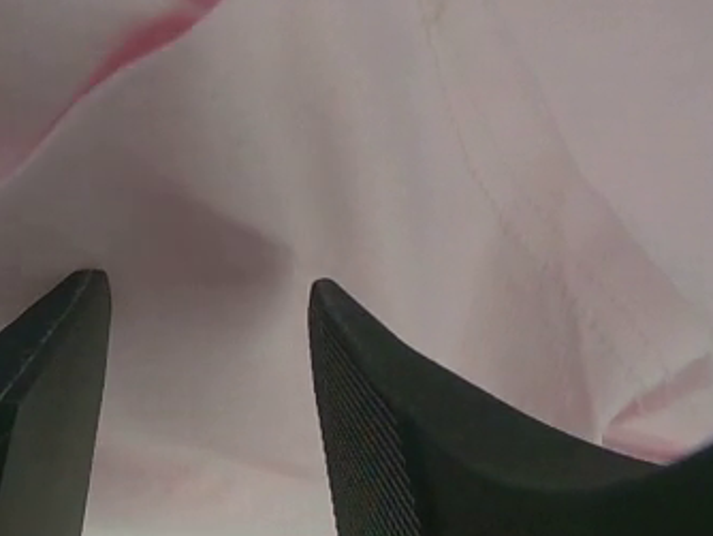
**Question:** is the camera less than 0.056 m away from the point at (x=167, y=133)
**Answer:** nope

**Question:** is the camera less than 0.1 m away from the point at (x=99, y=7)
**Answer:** nope

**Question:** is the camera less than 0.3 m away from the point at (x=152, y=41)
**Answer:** yep

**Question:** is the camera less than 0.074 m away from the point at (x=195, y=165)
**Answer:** nope

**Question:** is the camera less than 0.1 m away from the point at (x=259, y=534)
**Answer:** nope

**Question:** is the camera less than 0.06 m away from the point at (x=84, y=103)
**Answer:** nope

